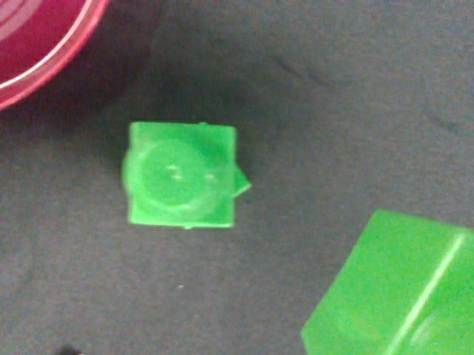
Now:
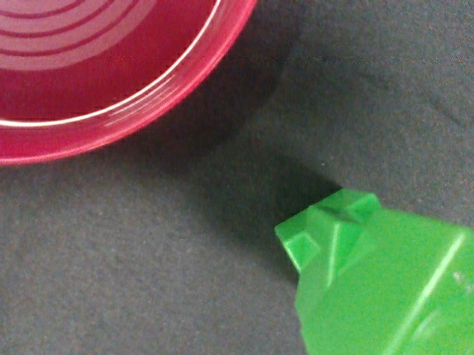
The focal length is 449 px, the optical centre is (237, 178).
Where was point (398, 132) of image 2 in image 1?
[248, 85]
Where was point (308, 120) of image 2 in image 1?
[176, 80]
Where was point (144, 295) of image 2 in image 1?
[54, 231]
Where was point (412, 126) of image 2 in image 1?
[259, 79]
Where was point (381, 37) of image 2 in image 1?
[228, 9]
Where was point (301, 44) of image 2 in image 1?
[165, 19]
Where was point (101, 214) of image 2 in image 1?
[13, 168]
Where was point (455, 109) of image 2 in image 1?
[292, 63]
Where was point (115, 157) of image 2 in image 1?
[21, 120]
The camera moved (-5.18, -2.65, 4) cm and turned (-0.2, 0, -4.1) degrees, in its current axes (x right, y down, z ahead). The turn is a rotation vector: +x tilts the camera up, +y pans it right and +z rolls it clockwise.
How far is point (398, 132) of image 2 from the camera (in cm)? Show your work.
Same point in image 1: (248, 85)
Lens distortion: small
Without the rotation = (248, 85) rotated by (0.2, 0, 4.1) degrees = (255, 84)
Parallax in x = 255 - 398 = -143 px
Pixels from centre = 255 - 237 = 18 px
Depth = (focal length · move right - pixels from centre · move ahead) / parallax = (449 · (-5.18) - 18 · 4) / (-143) = (-2325.82 - 72) / (-143) = -2397.82 / (-143) = 16.8 cm
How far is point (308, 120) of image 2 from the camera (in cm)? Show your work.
Same point in image 1: (176, 80)
Lens distortion: small
Without the rotation = (176, 80) rotated by (0.2, 0, 4.1) degrees = (183, 74)
Parallax in x = 183 - 308 = -125 px
Pixels from centre = 183 - 237 = -54 px
Depth = (focal length · move right - pixels from centre · move ahead) / parallax = (449 · (-5.18) - (-54) · 4) / (-125) = (-2325.82 - (-216)) / (-125) = -2109.82 / (-125) = 16.9 cm
